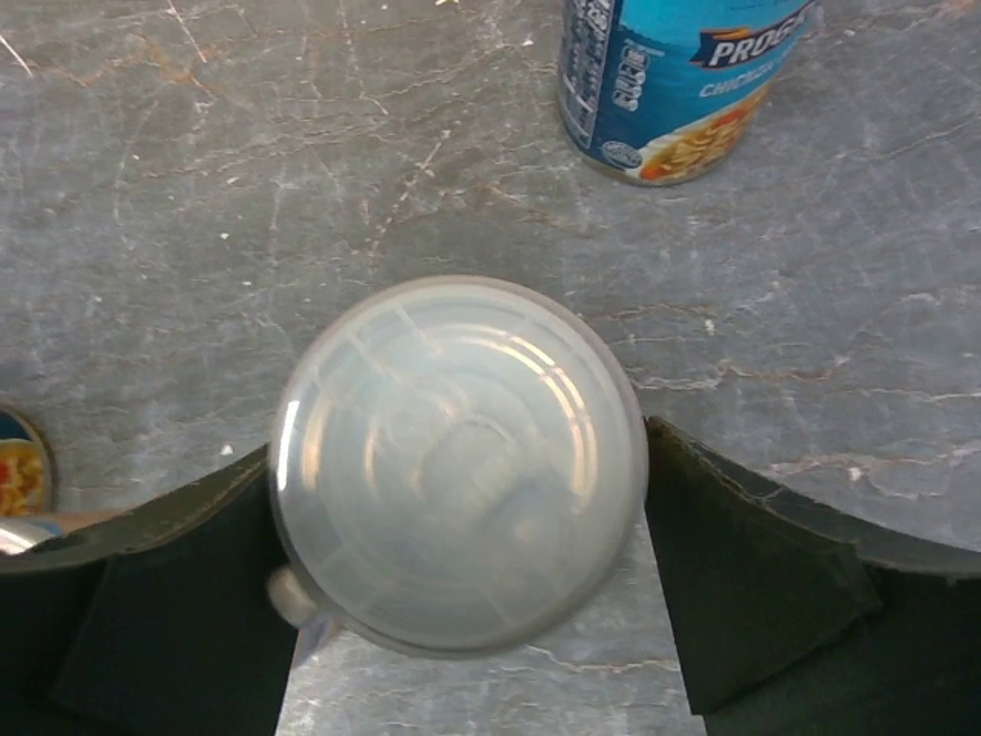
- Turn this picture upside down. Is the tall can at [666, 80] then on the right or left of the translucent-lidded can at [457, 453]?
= left
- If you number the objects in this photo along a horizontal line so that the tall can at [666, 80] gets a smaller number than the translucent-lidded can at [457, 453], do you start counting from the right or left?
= right
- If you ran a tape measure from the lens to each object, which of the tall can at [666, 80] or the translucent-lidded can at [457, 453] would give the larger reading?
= the tall can
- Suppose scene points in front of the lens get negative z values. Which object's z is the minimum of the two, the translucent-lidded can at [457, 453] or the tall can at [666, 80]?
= the tall can
